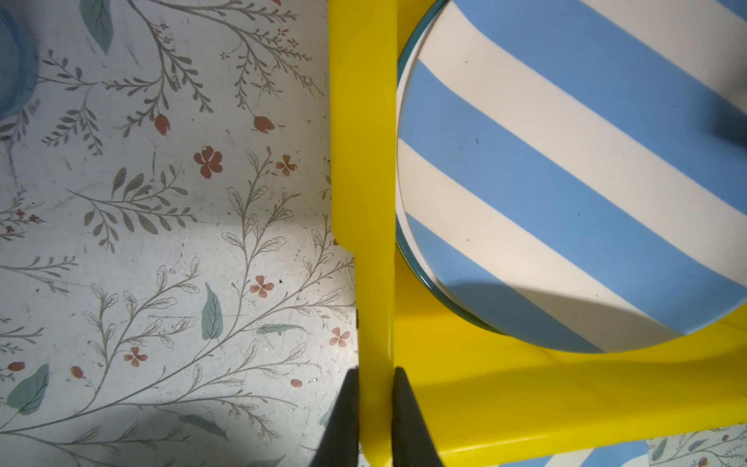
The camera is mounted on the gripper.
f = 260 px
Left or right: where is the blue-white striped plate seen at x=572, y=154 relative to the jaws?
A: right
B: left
A: right
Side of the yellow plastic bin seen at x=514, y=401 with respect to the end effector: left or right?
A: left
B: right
B: right
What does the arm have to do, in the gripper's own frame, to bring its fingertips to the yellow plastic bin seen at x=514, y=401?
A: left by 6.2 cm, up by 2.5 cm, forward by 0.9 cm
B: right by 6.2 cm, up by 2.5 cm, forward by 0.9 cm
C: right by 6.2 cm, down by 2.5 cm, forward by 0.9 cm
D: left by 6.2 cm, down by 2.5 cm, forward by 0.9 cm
C: right by 6.2 cm, down by 2.5 cm, forward by 0.9 cm
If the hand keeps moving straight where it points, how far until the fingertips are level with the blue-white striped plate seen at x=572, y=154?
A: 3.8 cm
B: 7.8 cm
B: 7.8 cm
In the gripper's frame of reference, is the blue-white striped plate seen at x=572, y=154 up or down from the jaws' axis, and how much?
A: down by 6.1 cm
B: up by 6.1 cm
B: up by 6.1 cm
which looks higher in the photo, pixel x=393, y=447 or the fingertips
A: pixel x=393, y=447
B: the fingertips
B: the fingertips
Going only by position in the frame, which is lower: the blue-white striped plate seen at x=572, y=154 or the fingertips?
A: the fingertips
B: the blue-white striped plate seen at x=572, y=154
A: the fingertips
